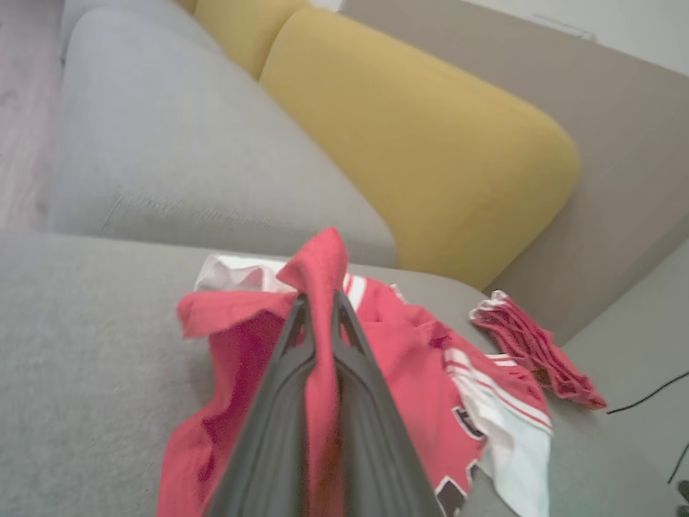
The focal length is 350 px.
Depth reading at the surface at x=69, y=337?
From where the picture was taken, the surface at x=69, y=337 is about 17 cm away.
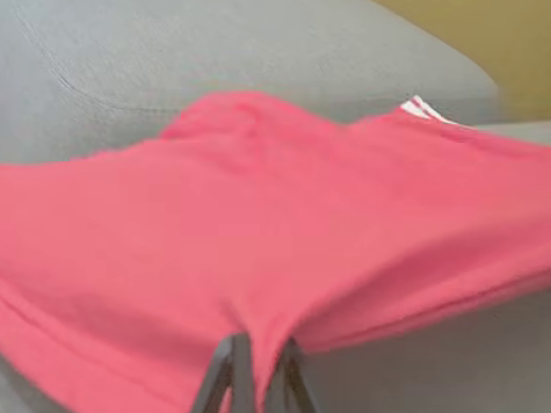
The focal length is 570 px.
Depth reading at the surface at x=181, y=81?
From where the picture was taken, the surface at x=181, y=81 is about 51 cm away.
